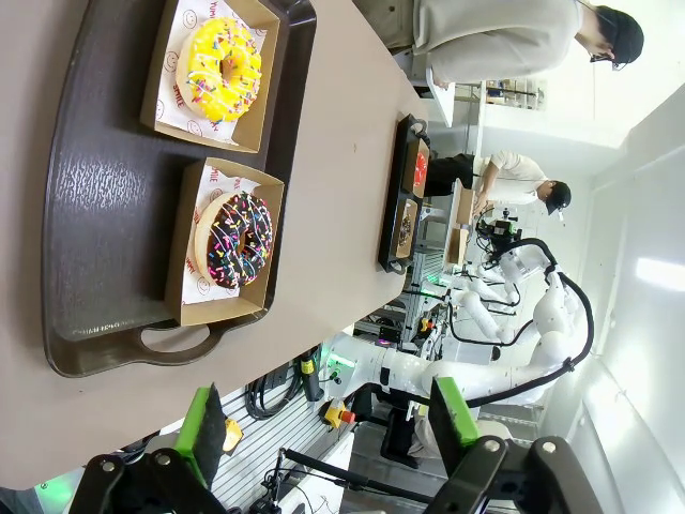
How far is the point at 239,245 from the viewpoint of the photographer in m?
0.360

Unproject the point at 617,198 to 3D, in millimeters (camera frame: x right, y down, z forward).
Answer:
(3240, -762, 3608)

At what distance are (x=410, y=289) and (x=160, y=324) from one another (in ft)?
7.637

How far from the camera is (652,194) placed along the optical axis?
9.213ft

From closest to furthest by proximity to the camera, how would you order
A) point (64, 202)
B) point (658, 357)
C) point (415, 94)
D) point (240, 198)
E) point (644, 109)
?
point (64, 202) → point (240, 198) → point (415, 94) → point (658, 357) → point (644, 109)

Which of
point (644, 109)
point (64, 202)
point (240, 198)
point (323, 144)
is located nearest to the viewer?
point (64, 202)

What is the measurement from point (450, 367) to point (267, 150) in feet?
2.697

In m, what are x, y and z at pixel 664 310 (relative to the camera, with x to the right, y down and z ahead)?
(2.685, 0.369, 2.344)

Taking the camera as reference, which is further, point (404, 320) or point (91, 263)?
point (404, 320)

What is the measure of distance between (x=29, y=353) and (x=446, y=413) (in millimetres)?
270

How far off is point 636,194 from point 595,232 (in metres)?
0.988

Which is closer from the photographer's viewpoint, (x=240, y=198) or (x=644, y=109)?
(x=240, y=198)

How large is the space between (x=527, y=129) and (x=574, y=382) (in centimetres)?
295.6

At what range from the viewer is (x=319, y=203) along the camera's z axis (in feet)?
1.984

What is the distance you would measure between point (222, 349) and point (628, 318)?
387.0cm

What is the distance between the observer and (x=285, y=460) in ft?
3.065

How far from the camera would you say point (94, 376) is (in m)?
0.268

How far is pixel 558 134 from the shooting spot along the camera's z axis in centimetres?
375.7

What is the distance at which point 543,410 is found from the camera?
4352 mm

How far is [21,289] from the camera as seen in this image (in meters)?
0.200

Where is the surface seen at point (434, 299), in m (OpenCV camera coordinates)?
(0.683, 0.239, 2.634)

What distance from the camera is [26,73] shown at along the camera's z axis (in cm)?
16.8

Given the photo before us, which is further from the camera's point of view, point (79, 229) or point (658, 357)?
point (658, 357)
